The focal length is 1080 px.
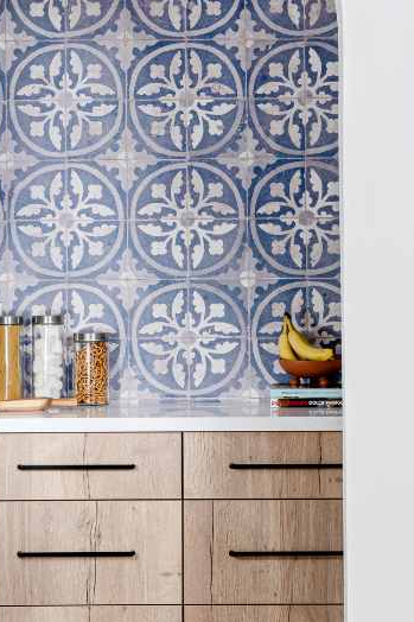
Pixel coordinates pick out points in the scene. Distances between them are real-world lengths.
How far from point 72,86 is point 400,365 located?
75.5 inches

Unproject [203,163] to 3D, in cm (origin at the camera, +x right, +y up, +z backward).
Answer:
(-1, 48, -358)

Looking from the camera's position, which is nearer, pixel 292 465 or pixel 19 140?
pixel 292 465

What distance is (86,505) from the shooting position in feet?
9.57

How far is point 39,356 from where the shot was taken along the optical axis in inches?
137

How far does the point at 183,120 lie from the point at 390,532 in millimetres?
1899

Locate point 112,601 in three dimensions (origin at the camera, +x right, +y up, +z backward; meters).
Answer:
(-0.26, -0.79, -2.89)

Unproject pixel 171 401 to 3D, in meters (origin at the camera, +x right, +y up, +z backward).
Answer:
(-0.12, -0.30, -3.54)

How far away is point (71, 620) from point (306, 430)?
819 millimetres

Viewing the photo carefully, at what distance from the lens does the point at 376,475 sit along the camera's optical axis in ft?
6.80

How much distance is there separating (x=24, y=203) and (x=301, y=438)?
4.25 feet

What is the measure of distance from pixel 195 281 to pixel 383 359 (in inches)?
60.5

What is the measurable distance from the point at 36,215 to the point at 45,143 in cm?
24

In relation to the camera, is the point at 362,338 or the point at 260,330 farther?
the point at 260,330

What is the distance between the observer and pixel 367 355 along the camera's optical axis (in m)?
2.09

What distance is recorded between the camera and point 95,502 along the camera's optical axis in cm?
292

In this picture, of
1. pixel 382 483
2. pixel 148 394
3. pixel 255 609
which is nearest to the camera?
pixel 382 483

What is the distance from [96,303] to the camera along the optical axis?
357 centimetres

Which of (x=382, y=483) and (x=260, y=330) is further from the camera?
(x=260, y=330)

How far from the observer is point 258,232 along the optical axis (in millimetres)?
3566

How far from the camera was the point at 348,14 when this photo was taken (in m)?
2.10

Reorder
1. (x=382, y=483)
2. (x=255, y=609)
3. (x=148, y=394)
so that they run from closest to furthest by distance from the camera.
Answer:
1. (x=382, y=483)
2. (x=255, y=609)
3. (x=148, y=394)

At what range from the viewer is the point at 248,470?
2.91 metres
